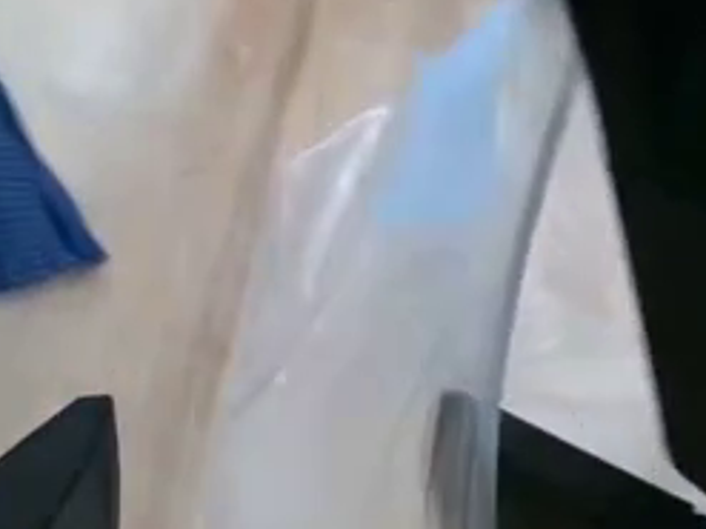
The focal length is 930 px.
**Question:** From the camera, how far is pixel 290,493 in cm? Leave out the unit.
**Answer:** 26.1

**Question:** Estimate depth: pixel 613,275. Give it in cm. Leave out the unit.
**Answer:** 44.5

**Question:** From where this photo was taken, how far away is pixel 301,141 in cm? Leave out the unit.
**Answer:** 34.2

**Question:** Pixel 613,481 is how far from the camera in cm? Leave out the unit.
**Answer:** 8.6

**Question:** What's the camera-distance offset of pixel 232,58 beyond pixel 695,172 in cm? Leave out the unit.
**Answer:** 23.1

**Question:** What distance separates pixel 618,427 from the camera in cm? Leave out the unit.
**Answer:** 39.3

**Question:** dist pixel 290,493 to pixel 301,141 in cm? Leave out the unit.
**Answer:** 13.5

